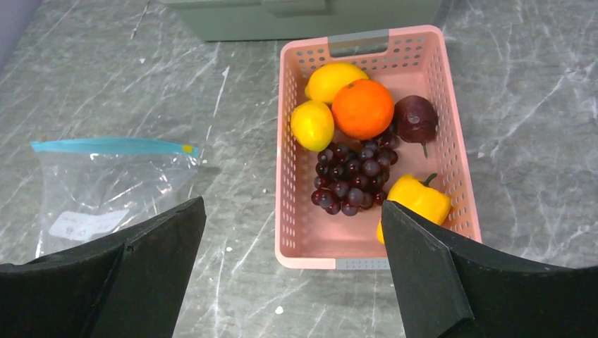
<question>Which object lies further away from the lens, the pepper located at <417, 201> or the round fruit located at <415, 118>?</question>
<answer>round fruit</answer>
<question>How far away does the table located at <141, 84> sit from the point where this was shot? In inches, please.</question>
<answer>21.6</answer>
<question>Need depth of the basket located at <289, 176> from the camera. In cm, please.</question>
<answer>39.3</answer>
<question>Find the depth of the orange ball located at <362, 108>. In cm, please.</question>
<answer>35.8</answer>
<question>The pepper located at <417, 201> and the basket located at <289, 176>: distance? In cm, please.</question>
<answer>15.6</answer>
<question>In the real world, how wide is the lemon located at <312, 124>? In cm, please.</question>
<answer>5.2</answer>
